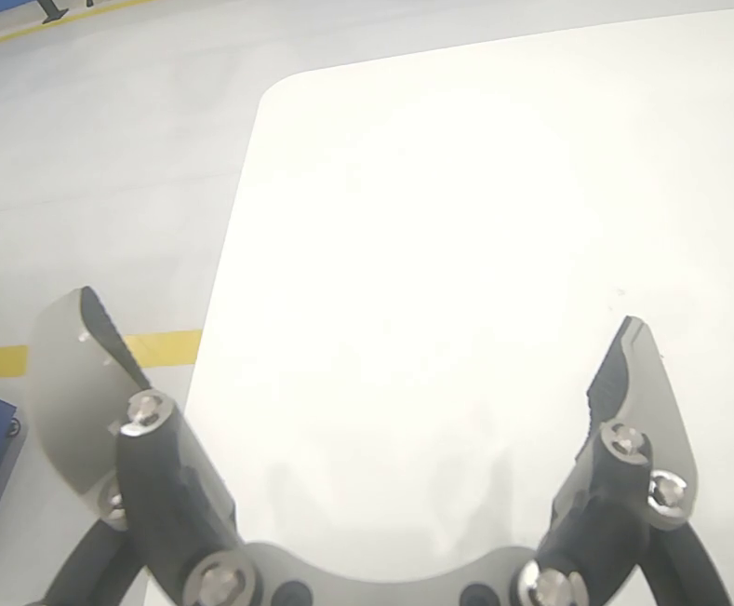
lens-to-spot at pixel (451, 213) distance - 14.3 in
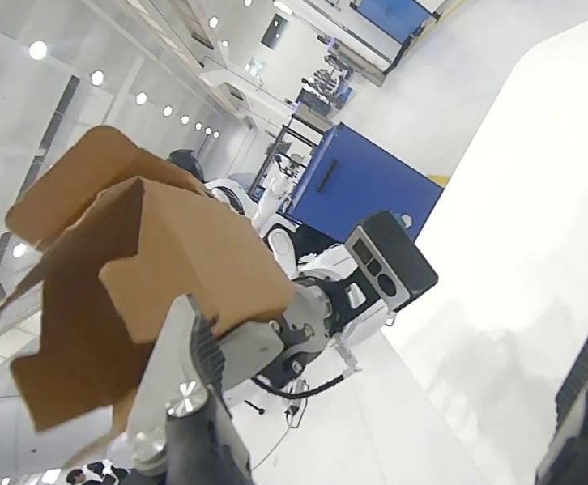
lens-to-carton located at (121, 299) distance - 6.8 in
